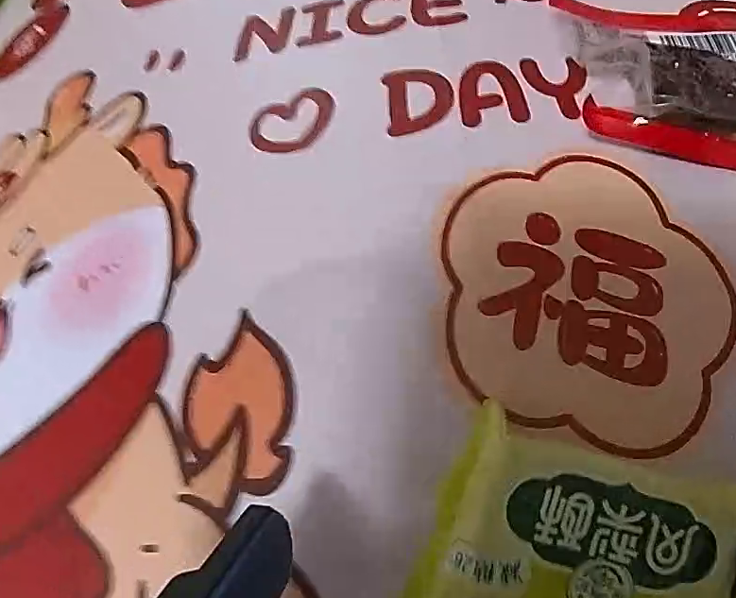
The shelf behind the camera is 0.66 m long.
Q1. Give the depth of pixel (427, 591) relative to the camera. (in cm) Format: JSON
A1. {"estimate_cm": 11.0}

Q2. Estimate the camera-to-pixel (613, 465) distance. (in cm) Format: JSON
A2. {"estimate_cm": 10.6}

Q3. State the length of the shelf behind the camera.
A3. 0.66 m

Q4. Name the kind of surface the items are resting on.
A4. A pale surface with cartoon print

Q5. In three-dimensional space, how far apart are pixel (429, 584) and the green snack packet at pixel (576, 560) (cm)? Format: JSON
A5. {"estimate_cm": 3.1}

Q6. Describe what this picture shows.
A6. Two wrapped packets, one yellow-green and one red with dark contents, lie on a pale surface printed with a cartoon animal, lettering and a Chinese character.

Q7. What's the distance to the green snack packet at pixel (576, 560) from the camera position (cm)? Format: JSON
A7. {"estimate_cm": 10.0}

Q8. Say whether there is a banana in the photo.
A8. No, there is no banana in the photo.

